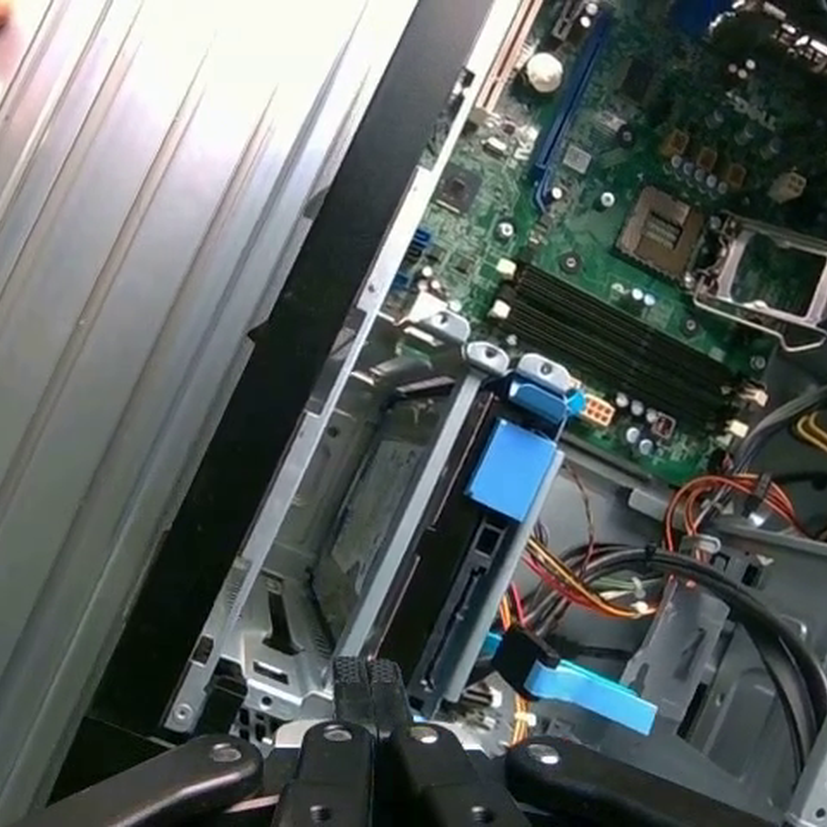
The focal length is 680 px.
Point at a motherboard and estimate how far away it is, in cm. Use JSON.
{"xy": [631, 216], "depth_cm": 35.5}
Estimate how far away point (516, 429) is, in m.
0.206
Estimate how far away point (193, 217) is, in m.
0.353
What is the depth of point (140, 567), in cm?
35.0
